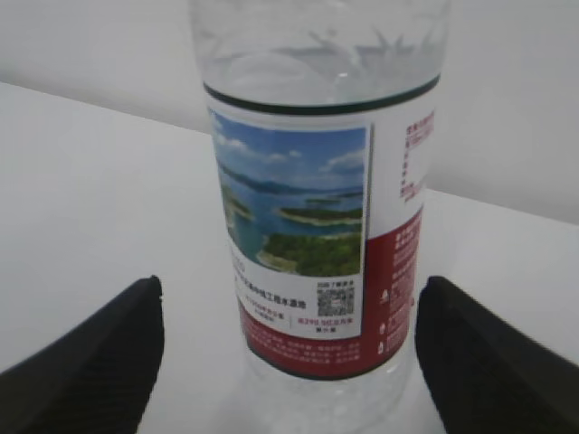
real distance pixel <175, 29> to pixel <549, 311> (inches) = 13.1
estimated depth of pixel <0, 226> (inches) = 11.1
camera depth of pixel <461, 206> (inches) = 10.9
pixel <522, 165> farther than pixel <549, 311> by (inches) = 2.8
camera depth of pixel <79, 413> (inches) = 2.9
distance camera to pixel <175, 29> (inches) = 14.6
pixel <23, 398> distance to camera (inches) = 2.6
